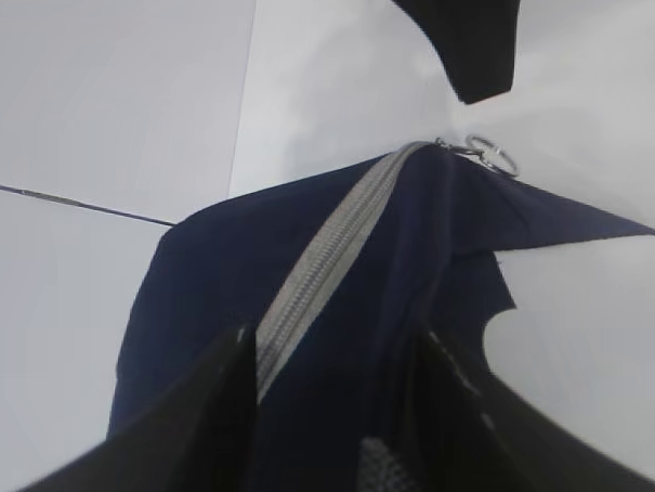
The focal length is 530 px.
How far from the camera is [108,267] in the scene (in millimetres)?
490

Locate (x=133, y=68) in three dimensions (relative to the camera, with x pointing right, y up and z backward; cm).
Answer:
(-18.7, 17.1, -50.9)

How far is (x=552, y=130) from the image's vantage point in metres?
0.326

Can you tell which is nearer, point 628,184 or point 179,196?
point 628,184

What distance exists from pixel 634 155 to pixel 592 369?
0.382ft

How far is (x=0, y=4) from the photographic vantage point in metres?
0.431

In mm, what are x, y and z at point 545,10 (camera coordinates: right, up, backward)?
(140, 151, -340)

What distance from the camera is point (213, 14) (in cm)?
57.2

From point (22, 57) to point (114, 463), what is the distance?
0.474 m

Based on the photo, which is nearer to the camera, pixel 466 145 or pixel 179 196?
pixel 466 145

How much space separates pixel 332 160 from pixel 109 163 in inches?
8.22

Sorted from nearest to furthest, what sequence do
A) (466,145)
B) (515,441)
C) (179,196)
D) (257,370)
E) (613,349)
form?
(515,441)
(257,370)
(613,349)
(466,145)
(179,196)

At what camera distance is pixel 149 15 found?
20.51 inches

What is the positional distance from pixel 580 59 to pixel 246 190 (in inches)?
13.35

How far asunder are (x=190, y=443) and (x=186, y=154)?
50.5 cm

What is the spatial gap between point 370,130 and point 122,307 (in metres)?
0.279

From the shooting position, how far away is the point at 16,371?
17.26 inches

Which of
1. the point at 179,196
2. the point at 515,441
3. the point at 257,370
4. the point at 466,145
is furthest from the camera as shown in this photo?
the point at 179,196

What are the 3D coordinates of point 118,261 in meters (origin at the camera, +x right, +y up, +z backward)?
(-0.194, -0.014, -0.496)

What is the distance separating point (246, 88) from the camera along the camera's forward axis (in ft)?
1.931

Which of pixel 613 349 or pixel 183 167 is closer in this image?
pixel 613 349

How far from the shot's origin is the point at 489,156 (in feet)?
1.156

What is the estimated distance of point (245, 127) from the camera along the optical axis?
1.895 ft
